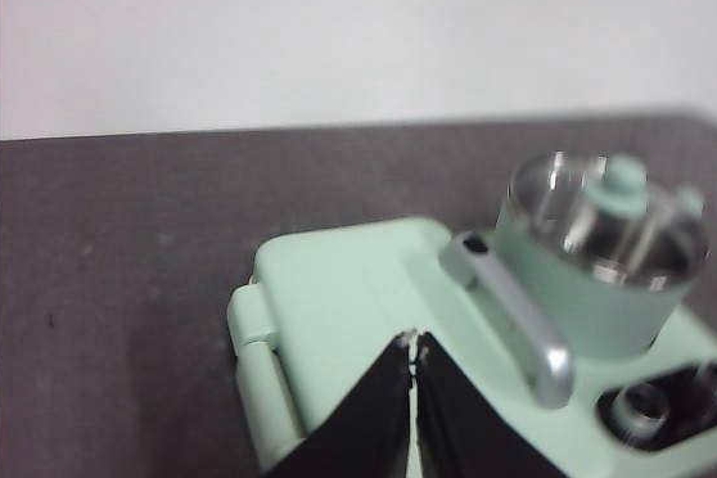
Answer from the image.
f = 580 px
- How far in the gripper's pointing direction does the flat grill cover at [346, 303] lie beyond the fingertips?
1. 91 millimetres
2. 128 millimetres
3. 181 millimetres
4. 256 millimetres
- 4. 256 millimetres
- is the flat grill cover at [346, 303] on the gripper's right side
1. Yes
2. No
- 2. No
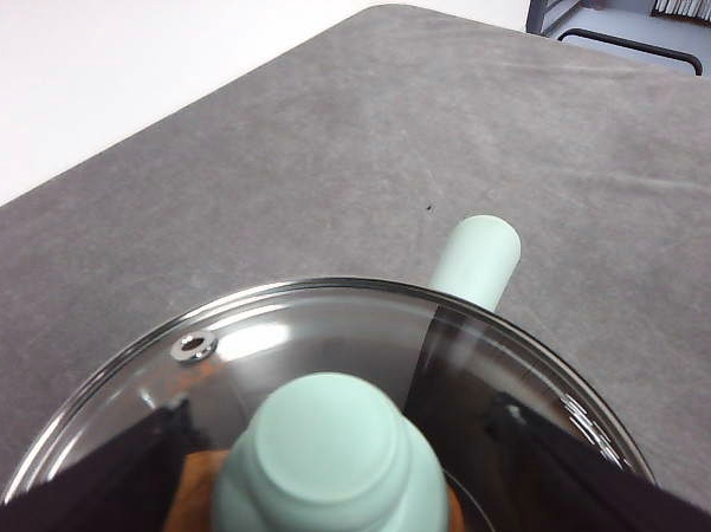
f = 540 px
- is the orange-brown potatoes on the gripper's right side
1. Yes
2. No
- 2. No
